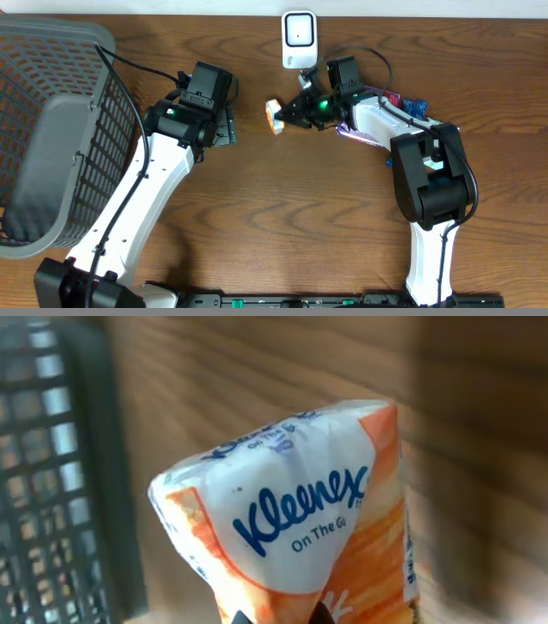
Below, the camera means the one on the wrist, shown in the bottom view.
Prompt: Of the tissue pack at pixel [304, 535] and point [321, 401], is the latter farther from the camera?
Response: yes

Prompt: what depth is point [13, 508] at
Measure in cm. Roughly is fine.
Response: Its depth is about 37cm.

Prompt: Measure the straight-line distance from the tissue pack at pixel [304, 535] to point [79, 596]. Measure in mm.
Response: ~430mm

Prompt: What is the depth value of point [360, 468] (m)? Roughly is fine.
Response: Its depth is about 0.09m.

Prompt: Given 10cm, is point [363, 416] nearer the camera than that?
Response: yes

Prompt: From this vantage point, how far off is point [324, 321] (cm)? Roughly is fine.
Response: It's about 14cm away.

